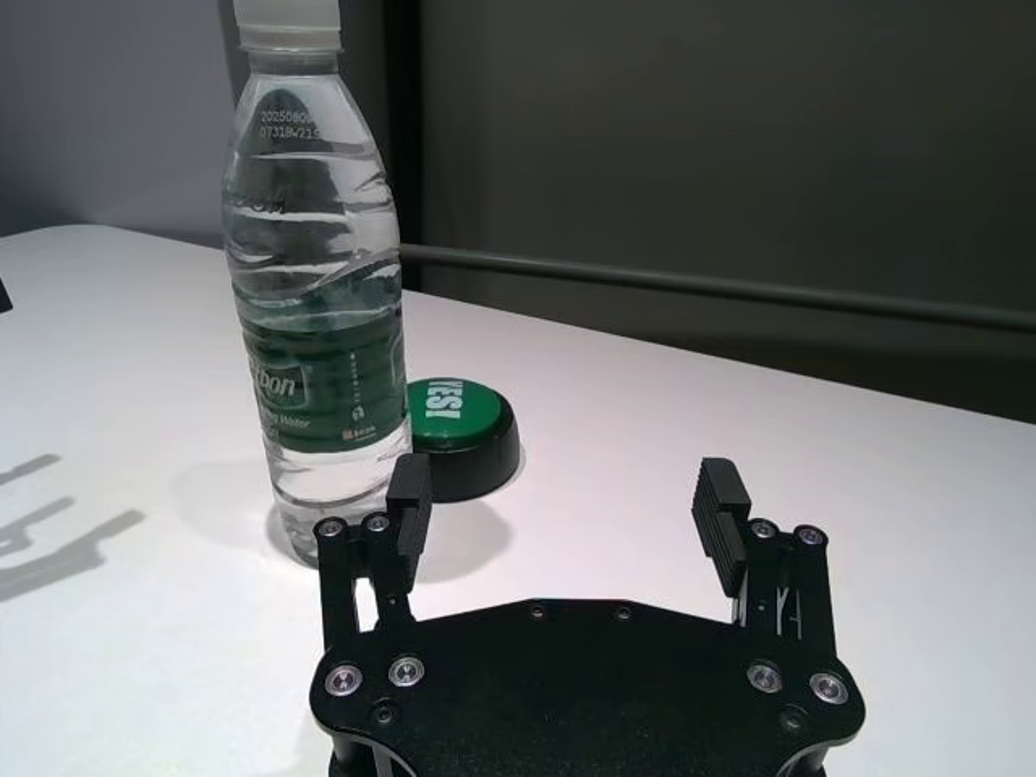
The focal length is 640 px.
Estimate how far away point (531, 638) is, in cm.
10.7
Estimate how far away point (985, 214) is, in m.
0.787
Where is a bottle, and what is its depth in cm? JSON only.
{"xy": [311, 230], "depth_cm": 19.9}
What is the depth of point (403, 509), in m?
0.158
